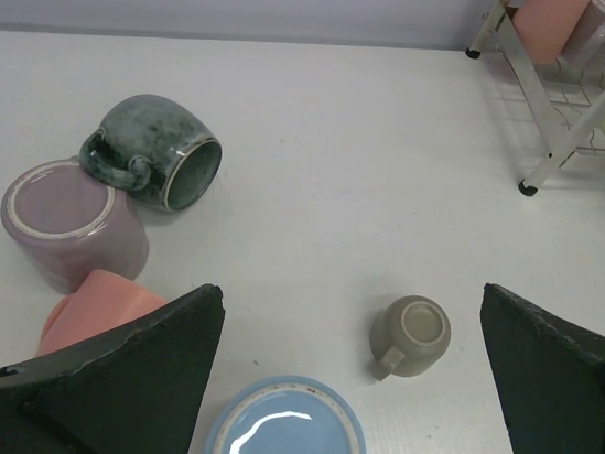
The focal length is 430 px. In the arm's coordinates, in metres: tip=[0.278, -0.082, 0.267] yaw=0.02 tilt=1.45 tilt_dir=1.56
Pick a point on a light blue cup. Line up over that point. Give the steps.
Light blue cup: pixel (288, 441)
Spot straight below the gripper: (299, 397)
Error right in the image ≈ -0.005 m
Error up in the image ≈ -0.027 m
Image right, in the arm's axes = (cos(yaw), sin(yaw)) = (cos(0.02), sin(0.02)) = (1.000, 0.020)
Image up, in the arm's axes = (-sin(yaw), cos(yaw)) = (-0.020, 1.000)
Move = error right × image right + error up × image up = -0.005 × (1.000, 0.020) + (-0.027) × (-0.020, 1.000) = (-0.004, -0.027) m
Goal = tip + move = (0.278, -0.082) + (-0.004, -0.027) = (0.274, -0.109) m
Distance to move = √((-0.004)² + (-0.027)²) = 0.027 m
Already lined up (within 0.02 m)? 0.027 ≥ 0.02, so no
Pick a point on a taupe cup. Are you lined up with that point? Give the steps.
Taupe cup: pixel (410, 336)
Spot straight below the gripper: (299, 397)
Error right in the image ≈ 0.091 m
Error up in the image ≈ 0.061 m
Image right, in the arm's axes = (cos(yaw), sin(yaw)) = (cos(0.02), sin(0.02)) = (1.000, 0.020)
Image up, in the arm's axes = (-sin(yaw), cos(yaw)) = (-0.020, 1.000)
Move = error right × image right + error up × image up = 0.091 × (1.000, 0.020) + 0.061 × (-0.020, 1.000) = (0.090, 0.063) m
Goal = tip + move = (0.278, -0.082) + (0.090, 0.063) = (0.368, -0.019) m
Distance to move = √(0.090² + 0.063²) = 0.110 m
Lined up (within 0.02 m)? 0.110 ≥ 0.02, so no
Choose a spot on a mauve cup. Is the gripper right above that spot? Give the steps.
Mauve cup: pixel (77, 226)
Spot straight below the gripper: (299, 397)
Error right in the image ≈ -0.170 m
Error up in the image ≈ 0.106 m
Image right, in the arm's axes = (cos(yaw), sin(yaw)) = (cos(0.02), sin(0.02)) = (1.000, 0.020)
Image up, in the arm's axes = (-sin(yaw), cos(yaw)) = (-0.020, 1.000)
Move = error right × image right + error up × image up = -0.170 × (1.000, 0.020) + 0.106 × (-0.020, 1.000) = (-0.172, 0.103) m
Goal = tip + move = (0.278, -0.082) + (-0.172, 0.103) = (0.106, 0.021) m
Distance to move = √((-0.172)² + 0.103²) = 0.200 m
Lined up (within 0.02 m)? 0.200 ≥ 0.02, so no
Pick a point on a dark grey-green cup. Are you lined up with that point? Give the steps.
Dark grey-green cup: pixel (150, 149)
Spot straight below the gripper: (299, 397)
Error right in the image ≈ -0.138 m
Error up in the image ≈ 0.184 m
Image right, in the arm's axes = (cos(yaw), sin(yaw)) = (cos(0.02), sin(0.02)) = (1.000, 0.020)
Image up, in the arm's axes = (-sin(yaw), cos(yaw)) = (-0.020, 1.000)
Move = error right × image right + error up × image up = -0.138 × (1.000, 0.020) + 0.184 × (-0.020, 1.000) = (-0.142, 0.181) m
Goal = tip + move = (0.278, -0.082) + (-0.142, 0.181) = (0.136, 0.099) m
Distance to move = √((-0.142)² + 0.181²) = 0.230 m
Lined up (within 0.02 m)? 0.230 ≥ 0.02, so no
